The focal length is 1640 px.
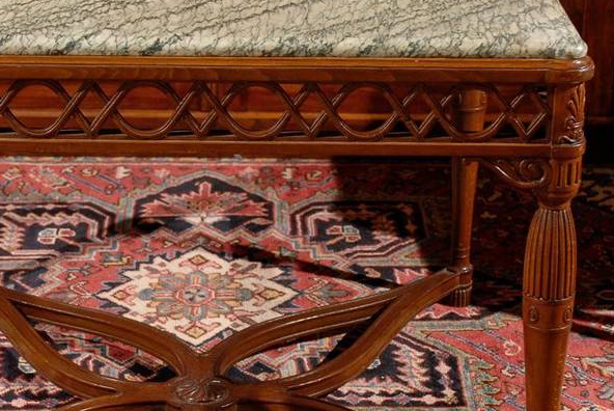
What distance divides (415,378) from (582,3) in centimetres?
137

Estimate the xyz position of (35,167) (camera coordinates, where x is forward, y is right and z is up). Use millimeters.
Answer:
(4322, -717, 100)

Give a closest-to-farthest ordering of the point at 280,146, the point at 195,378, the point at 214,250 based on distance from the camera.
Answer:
the point at 280,146 → the point at 195,378 → the point at 214,250

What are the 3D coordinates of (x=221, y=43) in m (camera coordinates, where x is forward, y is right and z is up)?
(2.48, -0.13, 0.24)

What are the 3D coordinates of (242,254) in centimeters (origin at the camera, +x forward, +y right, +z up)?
(389, -15, -12)

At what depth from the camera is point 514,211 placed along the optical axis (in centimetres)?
415

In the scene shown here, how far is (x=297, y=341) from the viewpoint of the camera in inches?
135

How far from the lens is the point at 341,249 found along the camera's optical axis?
12.9 ft

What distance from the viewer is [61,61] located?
2.45m

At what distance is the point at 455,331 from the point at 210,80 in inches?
51.1

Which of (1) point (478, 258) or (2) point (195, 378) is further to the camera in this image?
(1) point (478, 258)

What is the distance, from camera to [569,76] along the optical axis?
8.13ft

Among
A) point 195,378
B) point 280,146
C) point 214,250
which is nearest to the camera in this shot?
point 280,146

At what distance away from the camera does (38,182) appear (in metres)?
4.24

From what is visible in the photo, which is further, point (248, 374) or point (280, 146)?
point (248, 374)

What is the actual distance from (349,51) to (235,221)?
1617 mm

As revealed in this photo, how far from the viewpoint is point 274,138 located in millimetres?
2539

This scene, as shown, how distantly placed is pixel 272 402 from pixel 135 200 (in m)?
1.12

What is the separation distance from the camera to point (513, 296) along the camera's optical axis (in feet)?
12.3

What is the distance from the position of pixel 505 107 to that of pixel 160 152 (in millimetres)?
534

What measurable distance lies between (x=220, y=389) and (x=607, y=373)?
851 mm

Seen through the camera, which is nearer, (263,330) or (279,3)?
(279,3)

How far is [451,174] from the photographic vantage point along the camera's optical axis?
12.4ft
